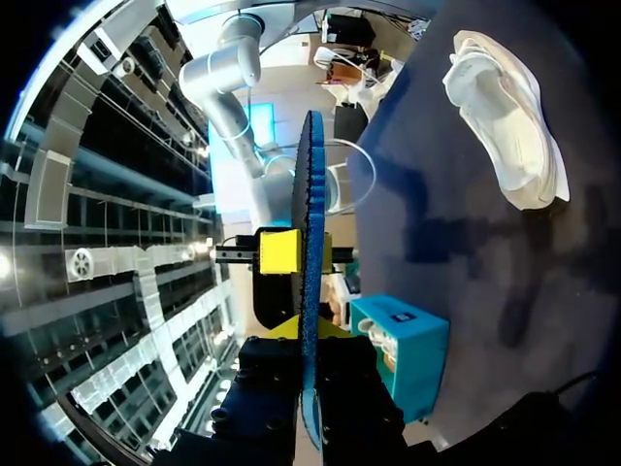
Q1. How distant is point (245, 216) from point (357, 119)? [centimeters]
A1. Straight line: 159.1 centimeters.

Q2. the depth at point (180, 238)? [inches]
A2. Looks like 210.1 inches.

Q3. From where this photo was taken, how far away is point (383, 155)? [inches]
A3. Maybe 24.3 inches.

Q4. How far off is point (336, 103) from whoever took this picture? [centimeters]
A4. About 206.2 centimeters.

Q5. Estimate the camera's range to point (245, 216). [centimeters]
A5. Its depth is about 230.2 centimeters.

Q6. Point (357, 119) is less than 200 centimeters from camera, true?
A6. Yes.

